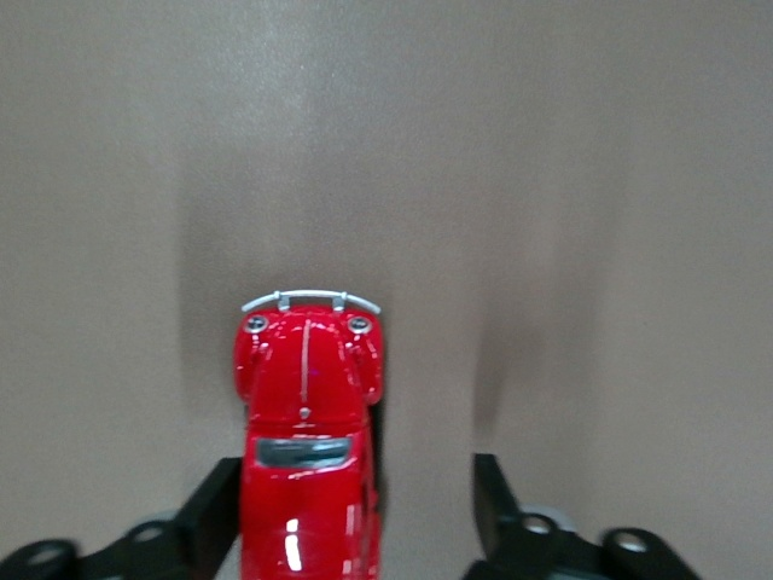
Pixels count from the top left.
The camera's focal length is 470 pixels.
distance camera the red beetle toy near (308, 435)
No need to be exact.
13 centimetres.

Would a move to the left bring the gripper in line with the red beetle toy near (308, 435)? Return a boolean.
True

